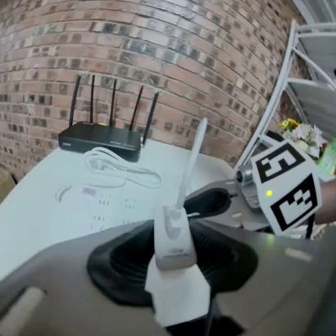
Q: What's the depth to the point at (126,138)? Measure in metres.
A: About 0.354 m
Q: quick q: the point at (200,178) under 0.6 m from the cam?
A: Yes
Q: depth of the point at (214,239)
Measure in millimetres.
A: About 68 mm
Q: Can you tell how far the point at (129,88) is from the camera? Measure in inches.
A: About 15.9 in
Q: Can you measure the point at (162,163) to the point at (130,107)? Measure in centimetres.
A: About 29.5 cm
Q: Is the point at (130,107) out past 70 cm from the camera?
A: No
